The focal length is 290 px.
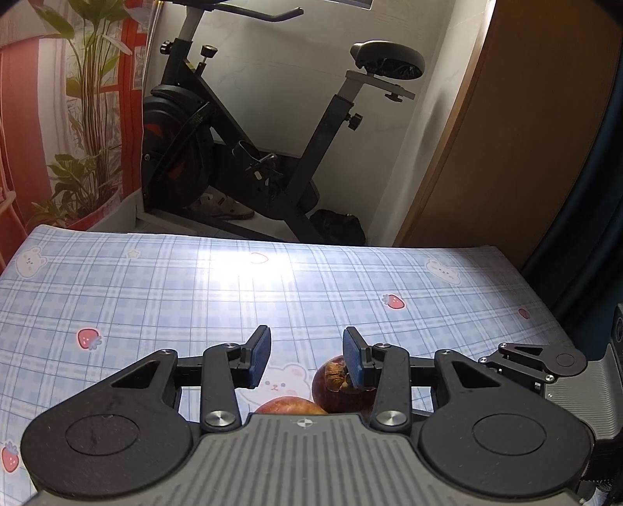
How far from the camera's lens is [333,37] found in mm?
838

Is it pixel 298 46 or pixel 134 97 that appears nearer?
pixel 134 97

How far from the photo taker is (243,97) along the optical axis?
1053 mm

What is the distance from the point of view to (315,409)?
0.585ft

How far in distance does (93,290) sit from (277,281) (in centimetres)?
21.9

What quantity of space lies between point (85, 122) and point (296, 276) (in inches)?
29.48

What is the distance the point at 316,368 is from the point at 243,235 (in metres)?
0.956

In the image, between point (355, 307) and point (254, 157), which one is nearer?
point (355, 307)

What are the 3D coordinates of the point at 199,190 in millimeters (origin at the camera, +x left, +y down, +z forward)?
(402, -273, 1025)

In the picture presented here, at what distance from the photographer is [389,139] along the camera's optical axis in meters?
1.053

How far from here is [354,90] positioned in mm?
715

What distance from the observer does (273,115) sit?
1.086 m

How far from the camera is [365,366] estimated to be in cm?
9.7

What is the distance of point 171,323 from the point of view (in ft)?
0.856

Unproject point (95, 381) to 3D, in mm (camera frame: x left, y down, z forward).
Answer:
(185, 106, 190)

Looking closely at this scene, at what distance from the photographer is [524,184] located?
0.453 meters

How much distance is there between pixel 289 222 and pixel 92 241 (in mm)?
767

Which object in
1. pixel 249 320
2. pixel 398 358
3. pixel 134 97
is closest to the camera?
pixel 398 358

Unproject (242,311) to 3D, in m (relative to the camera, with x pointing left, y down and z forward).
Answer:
(0.066, 0.052, 0.296)

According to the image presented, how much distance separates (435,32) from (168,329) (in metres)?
1.212

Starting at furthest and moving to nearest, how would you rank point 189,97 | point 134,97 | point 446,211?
point 189,97, point 134,97, point 446,211

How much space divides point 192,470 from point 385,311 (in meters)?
0.322

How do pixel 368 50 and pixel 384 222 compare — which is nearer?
pixel 368 50
